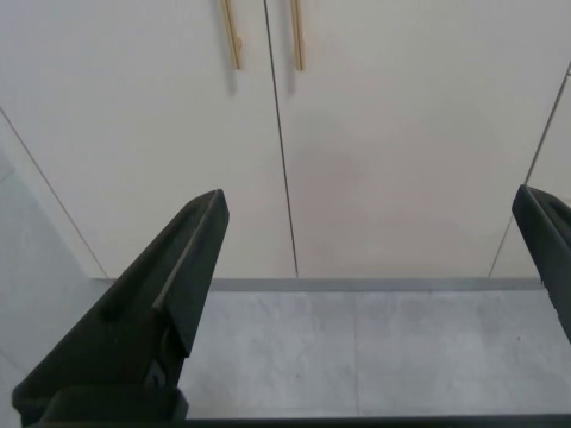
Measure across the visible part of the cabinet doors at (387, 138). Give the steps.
Physical size ~ 37.9 cm
Edges: (284, 138), (538, 138)
Size in pixels = 538 - 284 = 254 px
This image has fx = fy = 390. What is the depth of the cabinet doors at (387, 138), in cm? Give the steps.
Depth = focal length * physical size / size in pixels = 390 * 37.9 / 254 = 58.2 cm
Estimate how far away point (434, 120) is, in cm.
55.7
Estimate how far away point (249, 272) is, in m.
0.809
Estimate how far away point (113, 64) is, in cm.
49.9
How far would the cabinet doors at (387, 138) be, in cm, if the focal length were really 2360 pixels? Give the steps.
Depth = focal length * physical size / size in pixels = 2360 * 37.9 / 254 = 352.1 cm
